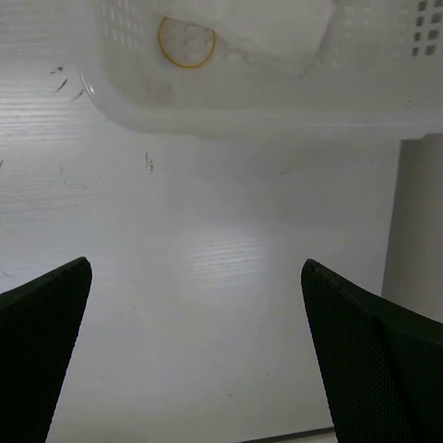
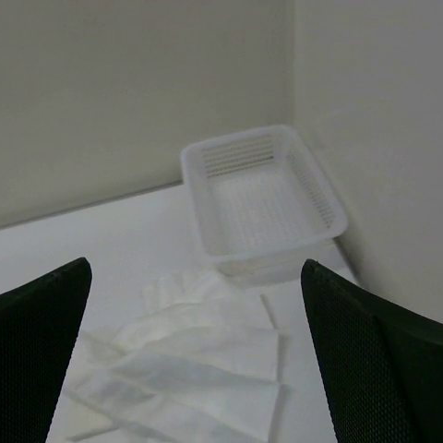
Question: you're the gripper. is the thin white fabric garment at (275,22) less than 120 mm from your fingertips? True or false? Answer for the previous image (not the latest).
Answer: False

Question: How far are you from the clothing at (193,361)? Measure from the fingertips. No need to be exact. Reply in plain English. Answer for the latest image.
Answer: About 436 mm.

